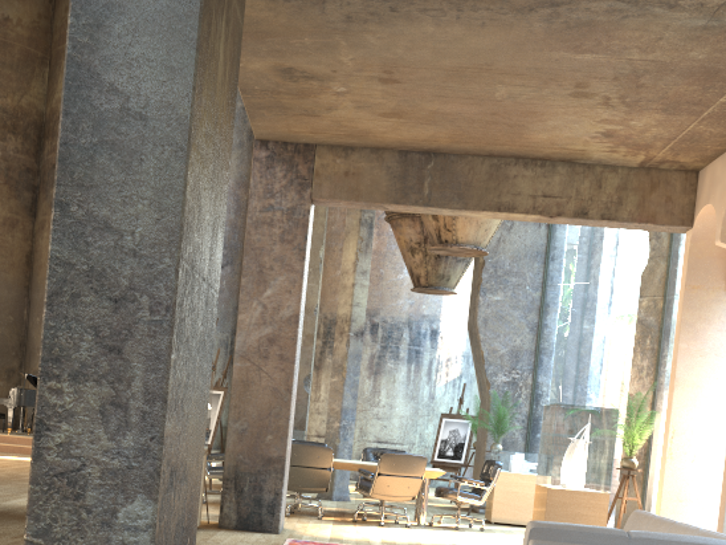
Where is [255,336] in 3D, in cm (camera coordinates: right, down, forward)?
(-106, 62, 1155)

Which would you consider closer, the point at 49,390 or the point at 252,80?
the point at 49,390

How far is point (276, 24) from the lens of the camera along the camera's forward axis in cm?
846

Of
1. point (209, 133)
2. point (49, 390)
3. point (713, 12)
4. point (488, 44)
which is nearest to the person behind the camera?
point (49, 390)

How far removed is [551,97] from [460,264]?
11201 millimetres

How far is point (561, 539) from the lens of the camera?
618 centimetres

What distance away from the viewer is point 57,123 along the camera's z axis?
26.4 meters

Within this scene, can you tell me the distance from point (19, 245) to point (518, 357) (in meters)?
13.5

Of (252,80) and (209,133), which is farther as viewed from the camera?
(252,80)

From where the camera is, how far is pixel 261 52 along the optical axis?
9.09 m

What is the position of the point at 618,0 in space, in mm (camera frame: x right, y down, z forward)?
(1522, -1604, 7652)

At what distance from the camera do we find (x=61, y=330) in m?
3.85

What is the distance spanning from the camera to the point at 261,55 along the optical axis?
9155 mm

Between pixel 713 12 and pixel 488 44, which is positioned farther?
pixel 488 44

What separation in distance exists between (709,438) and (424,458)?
340cm

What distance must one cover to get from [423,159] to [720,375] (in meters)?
3.53

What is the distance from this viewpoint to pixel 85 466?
379 centimetres

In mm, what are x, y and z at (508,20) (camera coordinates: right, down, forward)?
(920, -1598, 8105)

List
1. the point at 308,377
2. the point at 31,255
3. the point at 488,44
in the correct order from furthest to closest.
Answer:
the point at 31,255, the point at 308,377, the point at 488,44

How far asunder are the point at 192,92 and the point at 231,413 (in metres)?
7.78

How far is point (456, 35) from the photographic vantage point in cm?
844

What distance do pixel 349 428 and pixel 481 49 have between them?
9720 mm

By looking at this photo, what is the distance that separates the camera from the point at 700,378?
1158 centimetres
